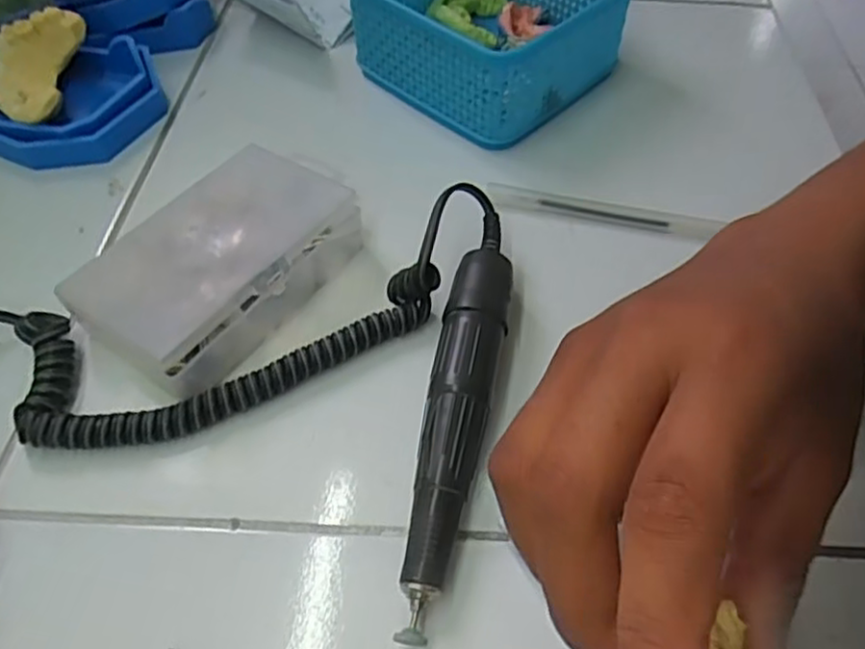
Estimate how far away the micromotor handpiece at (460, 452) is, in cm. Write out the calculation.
Edges: (498, 216), (411, 647)
Real span: about 17.9 cm
Span in pixels = sqrt((498 - 411)^2 + (647 - 216)^2) = 440 px
Focal length: about 670 px
Distance from the camera = focal length * real span / span in pixels = 670 * 17.9 / 440 = 27.3 cm
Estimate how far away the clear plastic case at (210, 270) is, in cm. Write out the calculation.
Edges: (113, 352), (340, 181)
Real span: about 12.9 cm
Span in pixels = sqrt((340 - 113)^2 + (352 - 181)^2) = 284 px
Distance from the camera = focal length * real span / span in pixels = 670 * 12.9 / 284 = 30.4 cm
